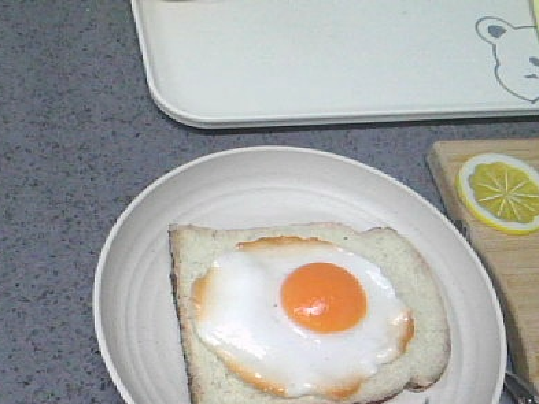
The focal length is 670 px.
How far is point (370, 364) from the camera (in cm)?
31.3
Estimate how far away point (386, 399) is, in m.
0.316
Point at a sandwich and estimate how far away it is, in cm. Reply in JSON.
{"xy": [301, 322], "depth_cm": 31.3}
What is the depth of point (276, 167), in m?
0.373
